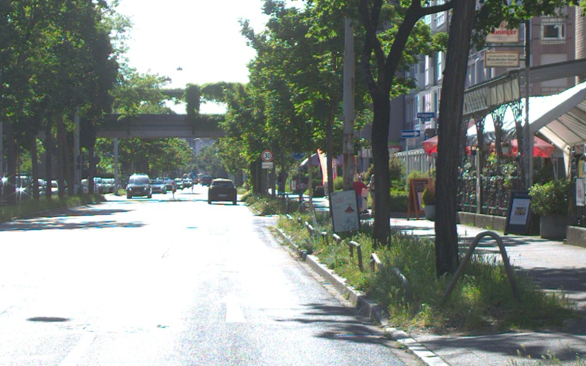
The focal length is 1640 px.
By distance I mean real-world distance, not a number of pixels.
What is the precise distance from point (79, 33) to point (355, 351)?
58004 mm

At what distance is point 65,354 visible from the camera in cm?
1457

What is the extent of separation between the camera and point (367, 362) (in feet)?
46.8

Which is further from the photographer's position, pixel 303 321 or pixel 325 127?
pixel 325 127

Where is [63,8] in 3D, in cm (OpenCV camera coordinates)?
(-978, -738, 6959)

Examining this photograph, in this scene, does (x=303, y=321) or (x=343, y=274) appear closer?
(x=303, y=321)

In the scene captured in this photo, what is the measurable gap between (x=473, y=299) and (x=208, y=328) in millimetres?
2863

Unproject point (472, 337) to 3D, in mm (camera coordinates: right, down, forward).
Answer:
(1812, 1555, 16562)

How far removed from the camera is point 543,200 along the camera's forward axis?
37319mm

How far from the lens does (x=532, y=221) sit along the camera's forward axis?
37235mm

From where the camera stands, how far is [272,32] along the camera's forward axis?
1676 inches

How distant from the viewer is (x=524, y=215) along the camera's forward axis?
37359mm

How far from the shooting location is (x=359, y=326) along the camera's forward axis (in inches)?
705

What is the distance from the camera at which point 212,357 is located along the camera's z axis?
1444cm

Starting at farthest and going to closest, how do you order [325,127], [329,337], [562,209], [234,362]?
[325,127] > [562,209] > [329,337] > [234,362]

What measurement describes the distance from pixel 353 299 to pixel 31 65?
51.7 metres

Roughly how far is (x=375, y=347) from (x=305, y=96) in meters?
33.7

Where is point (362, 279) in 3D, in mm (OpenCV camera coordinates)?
(1032, 1418, 24200)

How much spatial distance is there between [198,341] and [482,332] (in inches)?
119

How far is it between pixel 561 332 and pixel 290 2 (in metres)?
25.7

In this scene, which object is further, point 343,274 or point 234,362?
point 343,274

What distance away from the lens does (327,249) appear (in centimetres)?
3408

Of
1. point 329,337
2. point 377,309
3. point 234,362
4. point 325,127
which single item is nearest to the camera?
point 234,362
